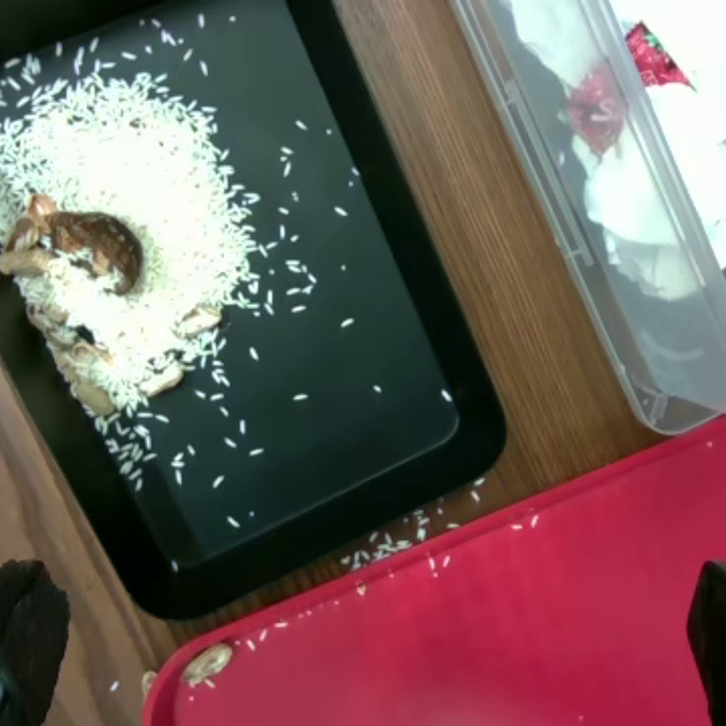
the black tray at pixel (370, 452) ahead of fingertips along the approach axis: 8.4 in
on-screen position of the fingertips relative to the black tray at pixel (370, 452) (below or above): below
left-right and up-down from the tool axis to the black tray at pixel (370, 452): left by 0.1 in, down by 4.7 in
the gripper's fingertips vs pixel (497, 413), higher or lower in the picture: lower
